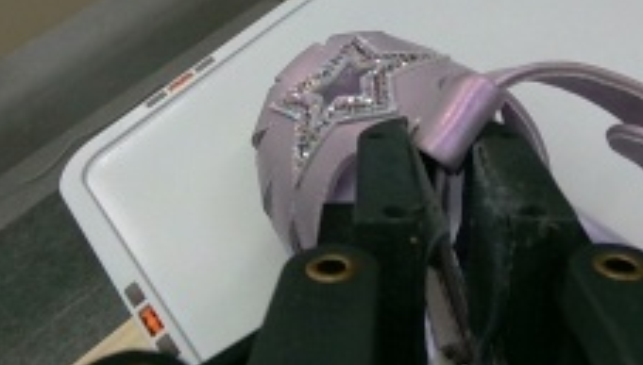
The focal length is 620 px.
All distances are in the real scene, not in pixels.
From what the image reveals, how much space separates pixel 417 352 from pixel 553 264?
0.067 feet

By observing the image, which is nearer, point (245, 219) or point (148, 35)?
point (245, 219)

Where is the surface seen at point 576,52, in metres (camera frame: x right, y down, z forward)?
(0.097, -0.049, 0.222)

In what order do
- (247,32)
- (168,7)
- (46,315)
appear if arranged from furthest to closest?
(168,7), (46,315), (247,32)

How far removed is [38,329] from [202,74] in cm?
127.2

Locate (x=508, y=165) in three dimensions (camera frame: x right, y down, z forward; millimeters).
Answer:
(28, -2, 89)

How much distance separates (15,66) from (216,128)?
215.7 cm

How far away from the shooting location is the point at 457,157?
103mm

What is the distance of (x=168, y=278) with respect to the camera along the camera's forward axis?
222mm

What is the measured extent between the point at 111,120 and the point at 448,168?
1.81 m

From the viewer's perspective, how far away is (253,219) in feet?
0.74

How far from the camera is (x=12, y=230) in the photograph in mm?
1611

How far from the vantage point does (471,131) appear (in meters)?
0.10

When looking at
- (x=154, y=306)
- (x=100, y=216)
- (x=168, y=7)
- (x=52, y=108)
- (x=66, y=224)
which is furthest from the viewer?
(x=168, y=7)

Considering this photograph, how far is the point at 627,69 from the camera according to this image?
8.23 inches

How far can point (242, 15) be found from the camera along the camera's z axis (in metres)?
1.96

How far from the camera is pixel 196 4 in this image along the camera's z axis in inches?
82.45

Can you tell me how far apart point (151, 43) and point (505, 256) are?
2.06 meters

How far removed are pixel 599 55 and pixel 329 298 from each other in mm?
193

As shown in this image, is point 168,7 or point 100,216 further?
point 168,7

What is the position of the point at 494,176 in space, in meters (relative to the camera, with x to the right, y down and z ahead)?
(0.025, -0.001, 0.086)

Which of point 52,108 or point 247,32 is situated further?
point 52,108

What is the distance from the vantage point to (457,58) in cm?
24.3
